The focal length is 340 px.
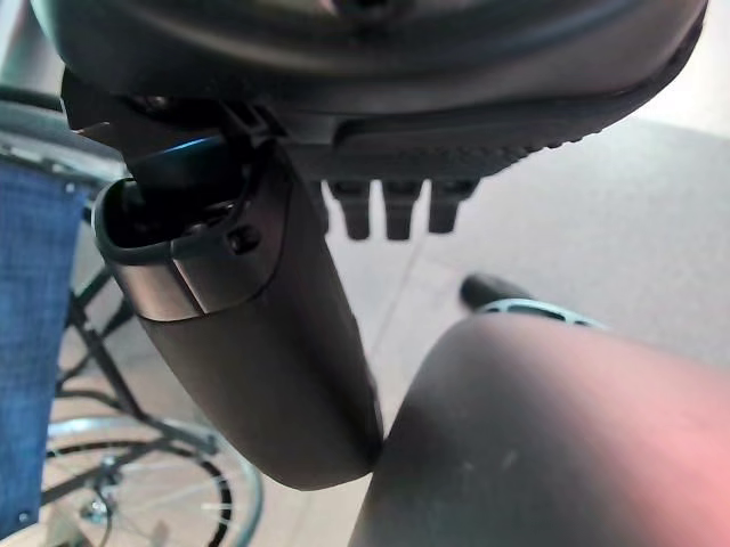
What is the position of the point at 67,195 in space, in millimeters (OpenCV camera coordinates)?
(-347, -104, 403)

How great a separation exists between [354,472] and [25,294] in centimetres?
47.6

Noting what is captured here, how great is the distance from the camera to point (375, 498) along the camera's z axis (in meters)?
0.085

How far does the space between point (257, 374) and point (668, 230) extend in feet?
2.189

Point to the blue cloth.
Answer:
[27,342]

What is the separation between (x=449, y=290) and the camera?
601 mm

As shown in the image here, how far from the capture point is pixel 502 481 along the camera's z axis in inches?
2.85

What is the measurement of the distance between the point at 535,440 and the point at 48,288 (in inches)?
20.57

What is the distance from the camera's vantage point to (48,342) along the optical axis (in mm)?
419

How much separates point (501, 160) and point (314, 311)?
0.048 metres

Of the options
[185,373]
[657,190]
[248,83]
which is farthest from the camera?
[657,190]

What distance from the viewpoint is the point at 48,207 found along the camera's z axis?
0.386m

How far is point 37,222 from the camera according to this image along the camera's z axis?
37.8 cm

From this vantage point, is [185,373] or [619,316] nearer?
[185,373]

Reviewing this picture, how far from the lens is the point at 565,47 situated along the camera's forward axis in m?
0.041

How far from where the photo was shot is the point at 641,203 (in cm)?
52.8

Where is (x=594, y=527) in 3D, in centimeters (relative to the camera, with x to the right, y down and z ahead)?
(4.2, 4.4, 6.2)

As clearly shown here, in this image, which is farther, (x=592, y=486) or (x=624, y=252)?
(x=624, y=252)
